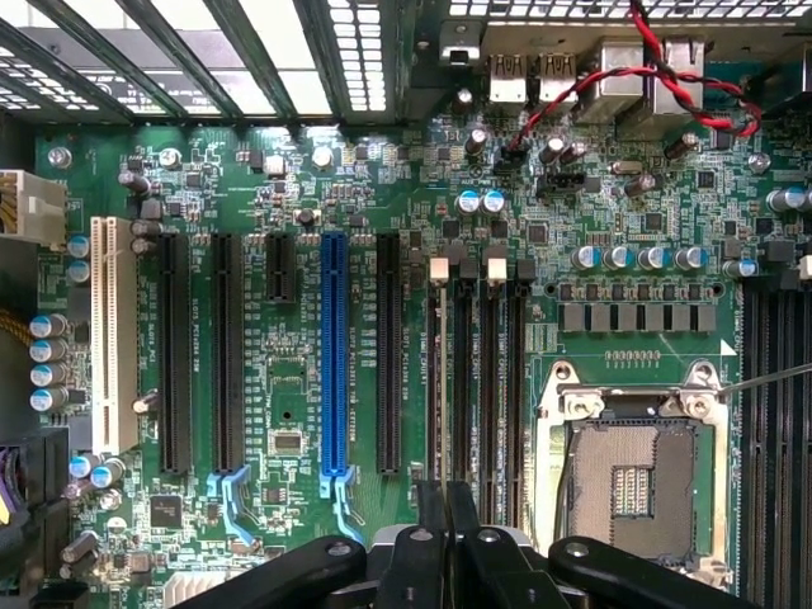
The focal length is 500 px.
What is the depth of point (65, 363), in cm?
19.0
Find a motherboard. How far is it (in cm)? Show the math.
Location: (294, 326)
Edges: (36, 366), (746, 346)
Apparent size = sqrt((746 - 36)^2 + (366 - 346)^2) = 710 px
Physical size ≈ 27.4 cm
Depth = focal length * physical size / apparent size = 500 * 27.4 / 710 = 19.3 cm
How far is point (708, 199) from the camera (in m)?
0.196
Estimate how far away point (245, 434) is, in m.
0.194
